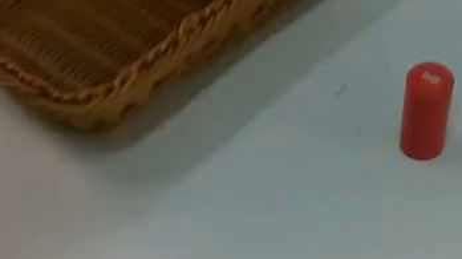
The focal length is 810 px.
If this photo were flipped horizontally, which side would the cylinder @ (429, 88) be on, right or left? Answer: left
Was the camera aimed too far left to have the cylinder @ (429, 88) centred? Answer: yes
